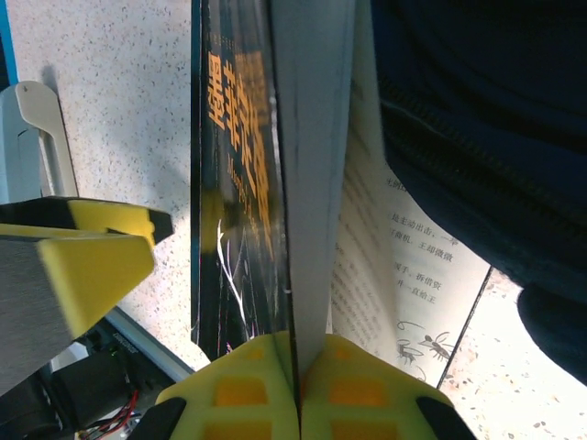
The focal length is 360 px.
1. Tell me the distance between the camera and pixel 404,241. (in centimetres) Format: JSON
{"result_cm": 15.7}
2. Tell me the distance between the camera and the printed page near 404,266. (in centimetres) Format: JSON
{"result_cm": 16.0}
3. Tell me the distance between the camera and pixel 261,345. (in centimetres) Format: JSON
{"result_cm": 8.4}
